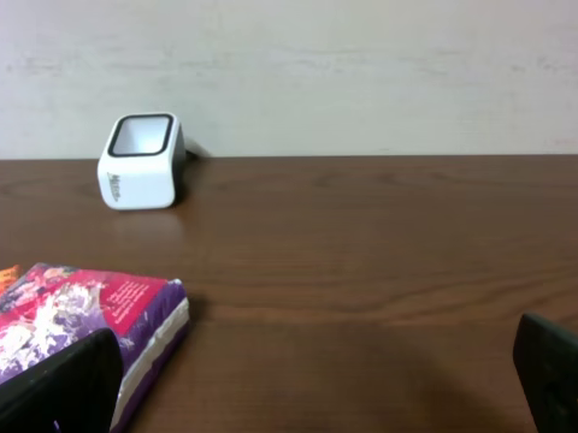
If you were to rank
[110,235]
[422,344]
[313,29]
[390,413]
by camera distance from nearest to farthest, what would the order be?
[390,413], [422,344], [110,235], [313,29]

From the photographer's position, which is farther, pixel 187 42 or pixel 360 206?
pixel 187 42

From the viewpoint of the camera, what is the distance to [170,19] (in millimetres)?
528

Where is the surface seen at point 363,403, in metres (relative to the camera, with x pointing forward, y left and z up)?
(0.255, -0.049, -0.123)

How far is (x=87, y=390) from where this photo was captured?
84 millimetres

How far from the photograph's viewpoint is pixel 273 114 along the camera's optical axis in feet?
1.911

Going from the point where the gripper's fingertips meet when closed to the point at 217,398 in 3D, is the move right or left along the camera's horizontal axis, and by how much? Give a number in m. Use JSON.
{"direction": "left", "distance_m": 0.052}

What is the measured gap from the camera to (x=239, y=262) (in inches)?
15.39

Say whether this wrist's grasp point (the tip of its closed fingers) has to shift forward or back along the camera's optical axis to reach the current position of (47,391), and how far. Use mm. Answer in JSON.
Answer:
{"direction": "back", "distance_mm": 23}

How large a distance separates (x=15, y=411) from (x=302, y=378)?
23.1cm

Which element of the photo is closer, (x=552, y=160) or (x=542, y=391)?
(x=542, y=391)

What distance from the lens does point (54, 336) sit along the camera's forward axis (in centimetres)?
23.2

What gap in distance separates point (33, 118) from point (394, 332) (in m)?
0.620

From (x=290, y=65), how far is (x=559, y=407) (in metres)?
0.531

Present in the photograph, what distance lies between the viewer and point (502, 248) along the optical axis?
0.386 metres

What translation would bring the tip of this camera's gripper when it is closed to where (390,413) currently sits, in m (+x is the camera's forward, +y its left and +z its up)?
(0.153, -0.061, -0.092)

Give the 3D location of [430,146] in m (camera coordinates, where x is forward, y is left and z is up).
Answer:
(0.586, -0.217, 0.108)

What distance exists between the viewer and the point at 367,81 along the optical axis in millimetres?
547

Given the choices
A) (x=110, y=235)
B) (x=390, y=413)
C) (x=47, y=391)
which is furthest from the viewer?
(x=110, y=235)

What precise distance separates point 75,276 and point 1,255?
0.194 metres

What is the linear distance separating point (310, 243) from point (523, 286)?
205 mm

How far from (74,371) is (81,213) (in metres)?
0.467

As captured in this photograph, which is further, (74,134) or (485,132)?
(74,134)

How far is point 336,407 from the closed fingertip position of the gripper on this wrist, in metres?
0.185

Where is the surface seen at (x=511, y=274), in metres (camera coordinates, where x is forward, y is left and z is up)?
(0.352, -0.207, -0.054)

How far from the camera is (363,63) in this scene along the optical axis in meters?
0.535

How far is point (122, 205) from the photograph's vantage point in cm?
48.4
